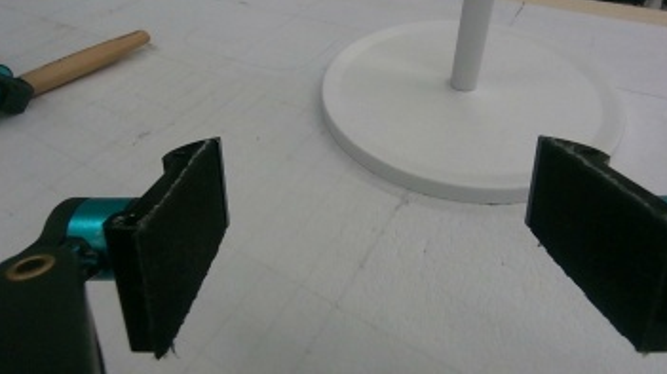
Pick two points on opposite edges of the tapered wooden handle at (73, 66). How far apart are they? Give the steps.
True size: about 10.3 cm
Edge pixels: (31, 84), (148, 35)
Size in the image = sqrt((148 - 31)^2 + (84 - 35)^2) = 127 px
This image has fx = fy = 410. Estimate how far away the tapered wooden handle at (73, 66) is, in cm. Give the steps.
Distance from the camera = focal length * true size / size in the image = 410 * 10.3 / 127 = 33.3 cm
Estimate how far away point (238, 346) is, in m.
0.179
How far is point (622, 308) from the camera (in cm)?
7.3
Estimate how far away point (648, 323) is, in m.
0.067
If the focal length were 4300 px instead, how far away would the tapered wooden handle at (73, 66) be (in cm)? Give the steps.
Distance from the camera = focal length * true size / size in the image = 4300 * 10.3 / 127 = 348.7 cm
